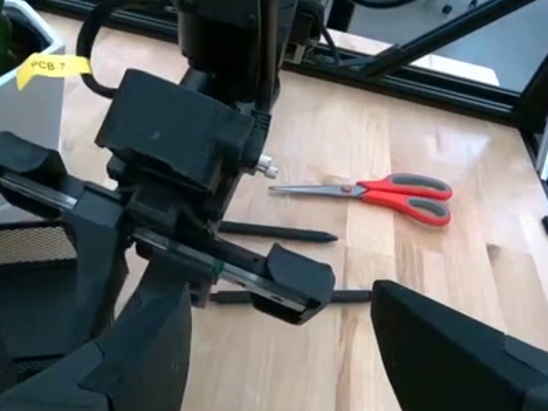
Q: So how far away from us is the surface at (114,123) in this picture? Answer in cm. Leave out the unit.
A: 16.4
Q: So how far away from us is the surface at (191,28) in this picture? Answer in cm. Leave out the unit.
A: 20.3
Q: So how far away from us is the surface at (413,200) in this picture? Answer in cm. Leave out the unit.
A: 46.6
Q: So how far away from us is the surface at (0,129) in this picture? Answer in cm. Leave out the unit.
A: 28.0
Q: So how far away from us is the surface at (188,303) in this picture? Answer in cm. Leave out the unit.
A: 10.1
